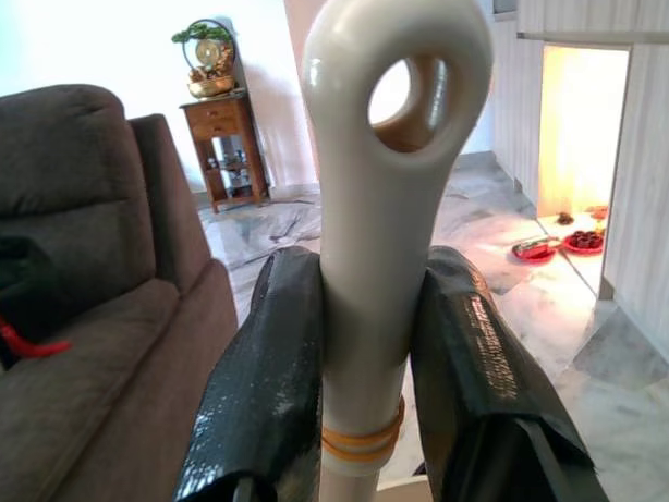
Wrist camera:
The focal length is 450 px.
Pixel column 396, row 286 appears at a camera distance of 80 millimetres.
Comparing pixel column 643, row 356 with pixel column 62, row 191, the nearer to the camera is pixel column 62, row 191.
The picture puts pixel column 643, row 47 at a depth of 1061 millimetres.
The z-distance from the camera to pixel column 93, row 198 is 792 millimetres.
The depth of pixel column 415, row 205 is 71 millimetres.
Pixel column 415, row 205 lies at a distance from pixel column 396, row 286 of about 17 millimetres.
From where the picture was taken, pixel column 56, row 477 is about 506 millimetres away.
